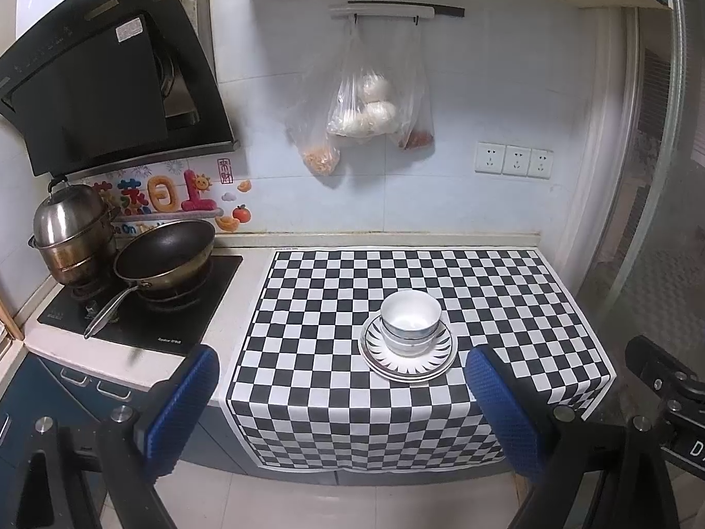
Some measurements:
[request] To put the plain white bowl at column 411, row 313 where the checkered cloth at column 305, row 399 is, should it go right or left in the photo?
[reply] left
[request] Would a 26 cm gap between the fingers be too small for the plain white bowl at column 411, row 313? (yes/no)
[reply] no
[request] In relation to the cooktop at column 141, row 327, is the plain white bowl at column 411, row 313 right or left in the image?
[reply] right
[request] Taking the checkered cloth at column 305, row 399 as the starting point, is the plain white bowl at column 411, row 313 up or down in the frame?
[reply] up
